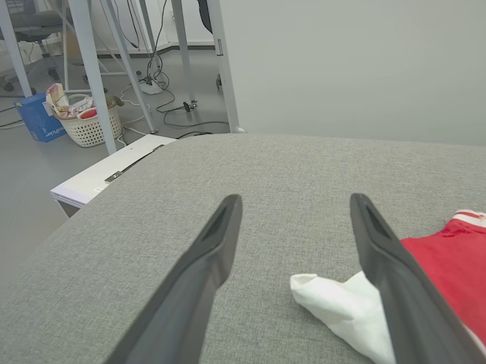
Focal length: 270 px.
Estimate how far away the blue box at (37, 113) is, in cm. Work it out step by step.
Actual span ≈ 21.3 cm
Opposite edges: (29, 96), (51, 140)
Apparent span = √((51 - 29)² + (140 - 96)²) = 49 px
Depth = focal length × actual span / apparent span = 270 × 21.3 / 49 = 117.4 cm
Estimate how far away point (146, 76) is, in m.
1.94
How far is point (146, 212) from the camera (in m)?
0.29
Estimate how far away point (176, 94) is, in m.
1.75
